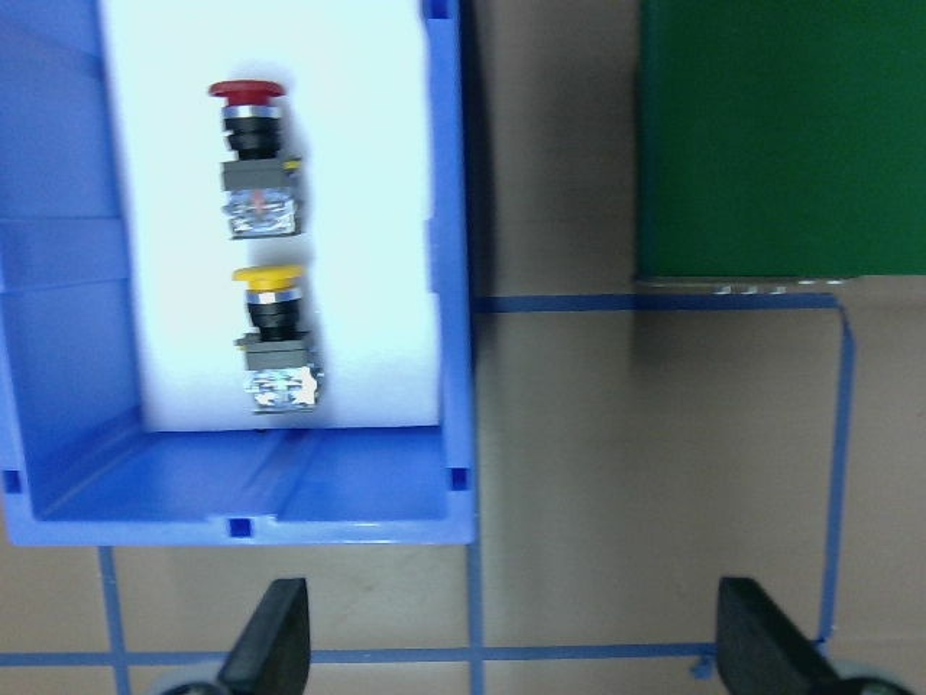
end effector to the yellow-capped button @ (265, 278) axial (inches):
7.9
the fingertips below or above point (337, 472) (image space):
below
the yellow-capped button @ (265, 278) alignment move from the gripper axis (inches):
4.7 left, then 2.9 up
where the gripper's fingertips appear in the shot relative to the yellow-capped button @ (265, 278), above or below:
below
